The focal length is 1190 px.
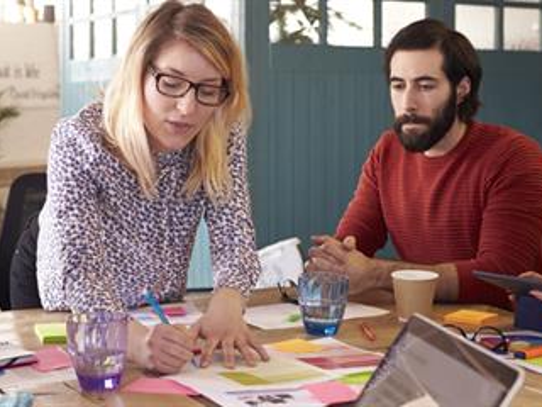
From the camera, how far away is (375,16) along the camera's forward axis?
486 cm

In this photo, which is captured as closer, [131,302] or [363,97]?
[131,302]

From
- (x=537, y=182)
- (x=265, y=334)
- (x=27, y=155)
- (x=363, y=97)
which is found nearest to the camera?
(x=265, y=334)

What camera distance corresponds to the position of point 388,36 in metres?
4.93

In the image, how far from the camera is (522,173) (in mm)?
3109

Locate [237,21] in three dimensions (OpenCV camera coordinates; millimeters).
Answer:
(-128, -703, 4584)

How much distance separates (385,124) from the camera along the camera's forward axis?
4.94m

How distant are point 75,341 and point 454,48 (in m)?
1.81

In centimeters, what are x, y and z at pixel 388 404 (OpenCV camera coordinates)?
(15, 25, 150)

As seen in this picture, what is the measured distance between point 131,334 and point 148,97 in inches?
25.3

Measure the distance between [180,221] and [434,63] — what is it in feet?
3.33

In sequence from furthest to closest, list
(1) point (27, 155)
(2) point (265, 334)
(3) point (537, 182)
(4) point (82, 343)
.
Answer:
1. (1) point (27, 155)
2. (3) point (537, 182)
3. (2) point (265, 334)
4. (4) point (82, 343)

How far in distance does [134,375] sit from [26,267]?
97 centimetres

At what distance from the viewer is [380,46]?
490 centimetres

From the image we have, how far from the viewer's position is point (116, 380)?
5.96 feet

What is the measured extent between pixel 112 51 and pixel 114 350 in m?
3.96

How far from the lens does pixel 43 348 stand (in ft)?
6.98

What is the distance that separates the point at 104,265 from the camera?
7.96 feet

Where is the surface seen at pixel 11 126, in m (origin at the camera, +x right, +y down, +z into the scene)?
(-1.72, -0.51, 7.81)

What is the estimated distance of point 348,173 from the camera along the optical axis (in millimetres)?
4915

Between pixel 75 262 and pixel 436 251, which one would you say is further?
pixel 436 251

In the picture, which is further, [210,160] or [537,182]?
[537,182]

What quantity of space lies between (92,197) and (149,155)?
150 mm
